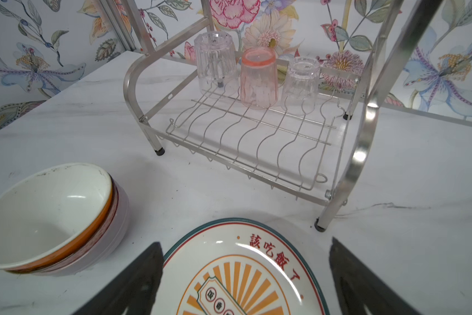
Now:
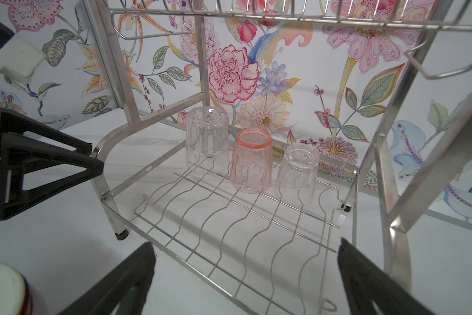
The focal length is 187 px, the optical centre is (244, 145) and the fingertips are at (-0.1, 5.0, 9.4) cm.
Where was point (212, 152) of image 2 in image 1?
[222, 77]
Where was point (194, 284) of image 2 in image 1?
[221, 173]
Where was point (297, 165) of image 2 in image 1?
[300, 77]
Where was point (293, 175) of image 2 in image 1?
[297, 89]
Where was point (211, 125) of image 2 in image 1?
[218, 49]
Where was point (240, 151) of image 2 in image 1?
[247, 71]
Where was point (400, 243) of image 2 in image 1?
[371, 118]
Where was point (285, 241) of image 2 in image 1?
[288, 141]
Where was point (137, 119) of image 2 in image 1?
[152, 50]
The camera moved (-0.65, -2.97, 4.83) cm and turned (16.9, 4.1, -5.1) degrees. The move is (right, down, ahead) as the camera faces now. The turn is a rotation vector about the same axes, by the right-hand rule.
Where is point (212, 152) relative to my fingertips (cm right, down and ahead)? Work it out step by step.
Same point in image 1: (222, 77)
Lens distortion: small, but non-square pixels can throw off triangulation
Depth ≈ 31.7 cm
Right of the camera ≈ -5.5 cm
Down from the camera ≈ 1.0 cm
From the fingertips = (right, down, depth) - fingertips = (-5.5, 1.0, 31.7) - (-0.1, 5.0, 9.4) = (-5.4, -4.0, 22.3) cm
Between the fingers? no
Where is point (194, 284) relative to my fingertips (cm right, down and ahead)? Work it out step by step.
Same point in image 1: (221, 173)
Lens distortion: small, but non-square pixels can throw off triangulation
Depth ≈ 24.4 cm
Right of the camera ≈ -6.5 cm
Down from the camera ≈ 17.0 cm
From the fingertips = (right, down, depth) - fingertips = (-6.5, 17.0, 24.4) - (-0.1, 5.0, 9.4) = (-6.4, 12.0, 15.0) cm
Between the fingers? no
